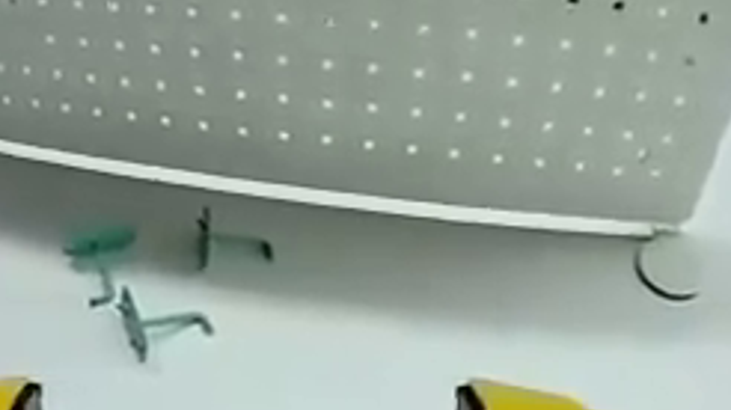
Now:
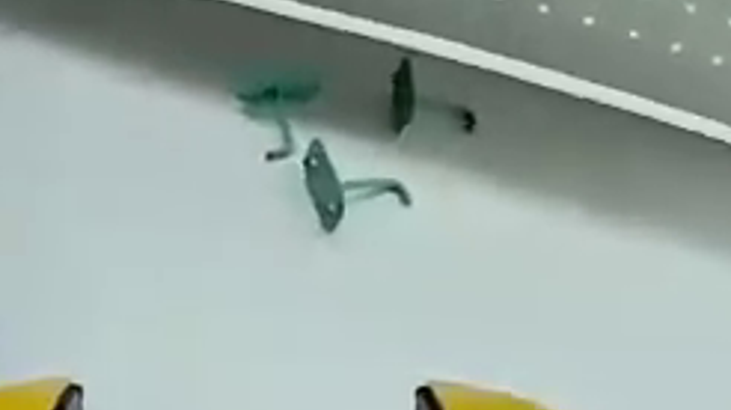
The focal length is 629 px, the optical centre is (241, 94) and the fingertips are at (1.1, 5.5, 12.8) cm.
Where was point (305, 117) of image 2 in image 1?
[122, 264]
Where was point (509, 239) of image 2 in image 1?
[306, 352]
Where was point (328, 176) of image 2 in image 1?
[135, 319]
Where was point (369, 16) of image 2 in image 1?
[182, 165]
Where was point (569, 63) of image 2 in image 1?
[370, 183]
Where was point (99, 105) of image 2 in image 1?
out of view
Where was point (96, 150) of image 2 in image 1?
out of view
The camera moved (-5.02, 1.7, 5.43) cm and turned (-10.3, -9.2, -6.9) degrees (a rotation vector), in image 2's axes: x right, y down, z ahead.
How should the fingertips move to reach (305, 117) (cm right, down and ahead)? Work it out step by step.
Match in image 1: (122, 264)
Lens distortion: small
Corrected for the turn = (122, 264) rotated by (10.3, 9.2, 6.9) degrees = (214, 136)
Shift in x = 214 - 305 = -91 px
Pixels from centre = 214 - 241 = -27 px
Depth = (focal length · move right - pixels from centre · move ahead) / shift = (629 · (-5.02) - (-27) · 5.43) / (-91) = (-3157.58 - (-146.61)) / (-91) = -3010.97 / (-91) = 33.1 cm
Right of the camera = (x - centre x) · depth / focal length = (305 - 241) · 33.1 / 629 = 3.4 cm
Down from the camera = (y - centre y) · depth / focal length = (117 - 94) · 33.1 / 629 = 1.2 cm
From the fingertips = (right, down, depth) - fingertips = (3.4, 1.2, 33.1) - (1.1, 5.5, 12.8) = (2.3, -4.3, 20.3) cm
Would closing now pinch that exact spot? no
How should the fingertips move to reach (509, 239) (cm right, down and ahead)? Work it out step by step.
Match in image 1: (306, 352)
Lens distortion: too large to triangulate
Estimated depth ≈ 25.5 cm
Right of the camera ≈ 11.8 cm
Down from the camera ≈ 6.4 cm
From the fingertips = (right, down, depth) - fingertips = (11.8, 6.4, 25.5) - (1.1, 5.5, 12.8) = (10.7, 0.9, 12.7) cm
Would closing now pinch that exact spot? no
